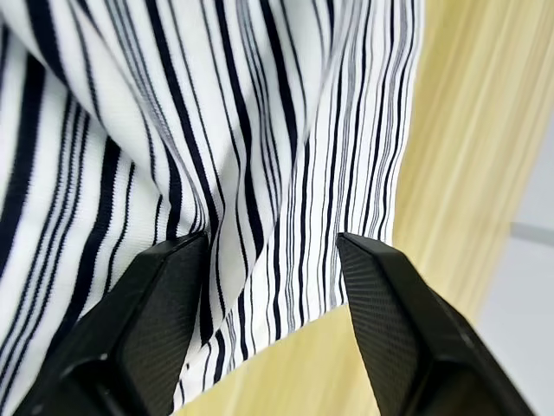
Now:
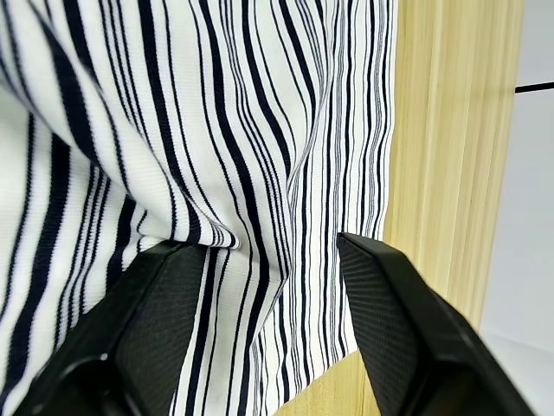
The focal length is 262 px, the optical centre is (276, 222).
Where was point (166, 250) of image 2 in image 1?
on the gripper
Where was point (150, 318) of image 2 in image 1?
on the gripper
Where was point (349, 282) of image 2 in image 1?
on the gripper
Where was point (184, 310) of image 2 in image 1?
on the gripper
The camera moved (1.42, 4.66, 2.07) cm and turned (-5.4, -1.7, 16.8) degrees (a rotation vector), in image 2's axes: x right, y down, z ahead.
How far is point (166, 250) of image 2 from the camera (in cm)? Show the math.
Match in image 1: it moves with the camera, so can't triangulate
Depth by eye: about 7.5 cm
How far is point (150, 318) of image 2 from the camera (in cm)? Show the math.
Match in image 1: it moves with the camera, so can't triangulate
Depth by eye: about 6.1 cm
